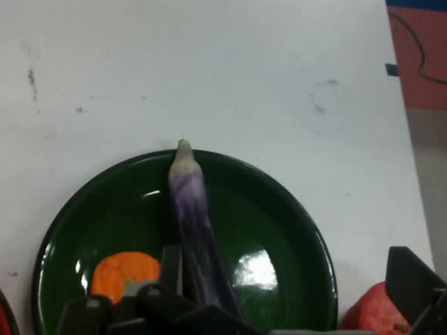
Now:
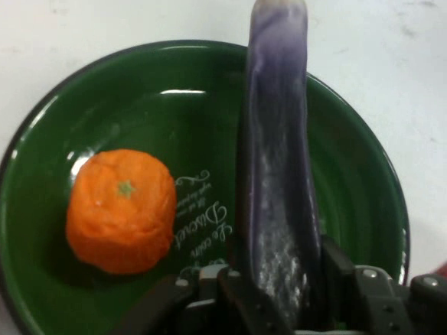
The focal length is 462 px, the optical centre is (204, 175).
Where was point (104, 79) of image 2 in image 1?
[97, 195]
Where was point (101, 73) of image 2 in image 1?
[94, 190]
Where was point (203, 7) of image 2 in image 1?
[161, 115]
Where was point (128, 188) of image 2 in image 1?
[131, 282]
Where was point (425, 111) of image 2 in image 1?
[340, 172]
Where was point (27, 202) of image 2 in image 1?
[55, 301]
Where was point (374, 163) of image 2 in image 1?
[304, 226]
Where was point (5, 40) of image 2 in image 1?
[12, 169]
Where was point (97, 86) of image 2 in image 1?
[93, 201]
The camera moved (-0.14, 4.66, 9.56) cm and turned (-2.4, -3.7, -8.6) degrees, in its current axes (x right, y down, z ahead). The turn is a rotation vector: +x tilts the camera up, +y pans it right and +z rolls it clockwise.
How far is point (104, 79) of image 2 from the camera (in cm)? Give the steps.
In image 1: (97, 195)
Lens distortion: small
With the camera's turn undone = (97, 195) rotated by (2.4, 3.7, 8.6) degrees = (128, 162)
Parallax in y = 162 - 79 = 83 px
Pixels from centre = 162 - 175 = -13 px
Depth = (focal length · move down - pixels from centre · move ahead) / parallax = (462 · 4.66 - (-13) · 9.56) / 83 = (2152.92 - (-124.28)) / 83 = 2277.2 / 83 = 27.4 cm
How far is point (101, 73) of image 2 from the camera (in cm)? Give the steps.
In image 1: (94, 190)
Lens distortion: small
With the camera's turn undone = (94, 190) rotated by (2.4, 3.7, 8.6) degrees = (125, 156)
Parallax in y = 156 - 73 = 83 px
Pixels from centre = 156 - 175 = -19 px
Depth = (focal length · move down - pixels from centre · move ahead) / parallax = (462 · 4.66 - (-19) · 9.56) / 83 = (2152.92 - (-181.64)) / 83 = 2334.56 / 83 = 28.1 cm
